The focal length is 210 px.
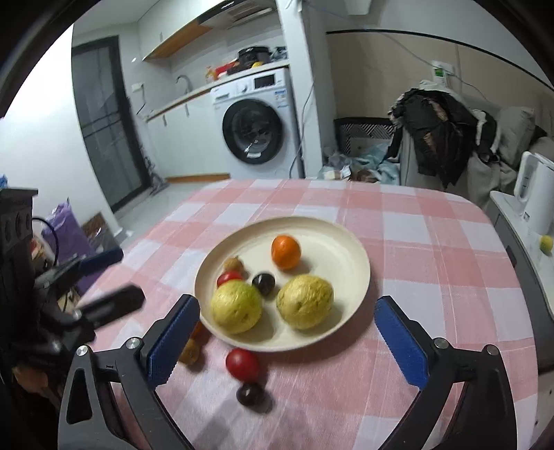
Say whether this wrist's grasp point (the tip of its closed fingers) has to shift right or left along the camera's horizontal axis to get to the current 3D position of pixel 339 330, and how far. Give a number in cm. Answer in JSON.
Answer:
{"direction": "right", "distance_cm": 5.0}

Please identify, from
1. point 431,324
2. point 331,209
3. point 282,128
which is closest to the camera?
point 431,324

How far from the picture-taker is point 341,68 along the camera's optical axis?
1236 millimetres

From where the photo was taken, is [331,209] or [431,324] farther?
[331,209]

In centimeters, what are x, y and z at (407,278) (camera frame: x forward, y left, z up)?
(21.6, -14.1, -4.4)

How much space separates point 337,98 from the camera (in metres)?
1.43

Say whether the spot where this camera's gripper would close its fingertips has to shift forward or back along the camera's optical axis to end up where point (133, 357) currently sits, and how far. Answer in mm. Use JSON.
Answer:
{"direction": "back", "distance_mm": 76}

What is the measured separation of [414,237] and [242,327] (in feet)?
0.84

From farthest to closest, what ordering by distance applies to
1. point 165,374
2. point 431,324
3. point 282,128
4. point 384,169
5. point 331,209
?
point 384,169, point 282,128, point 331,209, point 431,324, point 165,374

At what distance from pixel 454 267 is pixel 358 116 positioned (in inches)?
65.90

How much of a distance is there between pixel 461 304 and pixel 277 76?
138.3 centimetres

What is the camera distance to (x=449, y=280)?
19.6 cm

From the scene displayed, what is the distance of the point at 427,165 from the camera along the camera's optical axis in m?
0.74

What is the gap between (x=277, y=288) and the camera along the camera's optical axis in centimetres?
23.5

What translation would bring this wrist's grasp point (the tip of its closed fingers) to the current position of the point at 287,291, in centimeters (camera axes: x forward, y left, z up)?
(4.6, 0.0, -0.6)

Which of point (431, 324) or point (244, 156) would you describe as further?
point (244, 156)

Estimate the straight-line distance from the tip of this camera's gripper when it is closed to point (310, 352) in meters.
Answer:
0.08

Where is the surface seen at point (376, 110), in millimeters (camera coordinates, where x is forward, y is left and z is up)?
(1355, -723, 1037)

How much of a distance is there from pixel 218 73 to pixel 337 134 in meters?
1.33

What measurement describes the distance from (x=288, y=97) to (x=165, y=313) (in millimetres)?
1296

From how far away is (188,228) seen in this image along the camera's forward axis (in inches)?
15.23

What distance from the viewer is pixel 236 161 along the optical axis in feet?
5.01

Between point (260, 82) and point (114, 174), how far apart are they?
187.9 cm

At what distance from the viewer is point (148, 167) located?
2.05 m

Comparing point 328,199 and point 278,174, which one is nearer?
point 328,199

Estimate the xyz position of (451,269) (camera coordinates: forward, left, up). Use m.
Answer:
(0.207, -0.209, -0.037)

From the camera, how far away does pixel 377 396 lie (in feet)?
0.41
